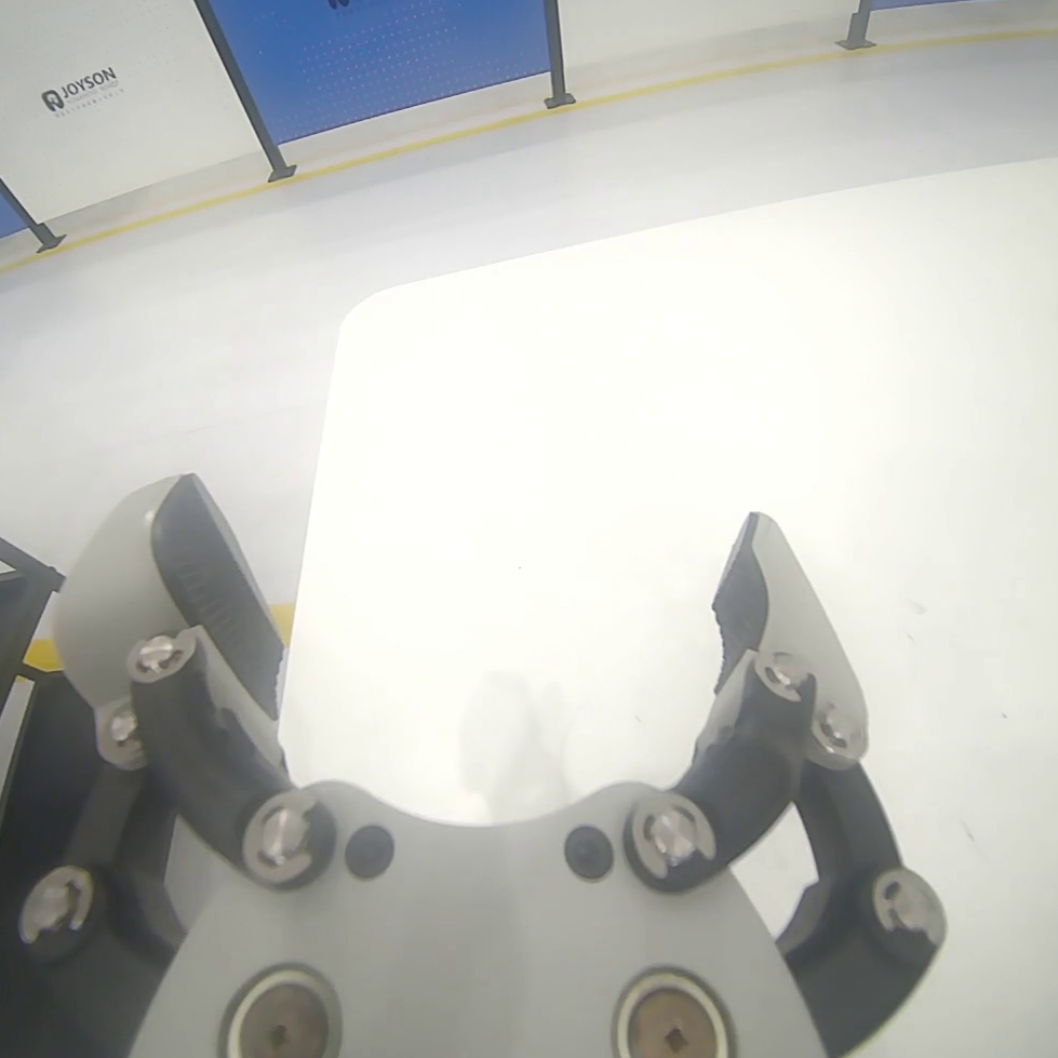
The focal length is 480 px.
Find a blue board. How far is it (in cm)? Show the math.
Location: (342, 24)
Opposite edges: (224, 32), (545, 32)
Apparent span = 545 − 224 = 321 px
True span ≈ 128.5 cm
Distance from the camera = focal length × true span ÷ apparent span = 480 × 128.5 ÷ 321 = 192.1 cm
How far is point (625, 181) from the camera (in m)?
1.742
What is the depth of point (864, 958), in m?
0.062
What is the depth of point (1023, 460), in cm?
25.5
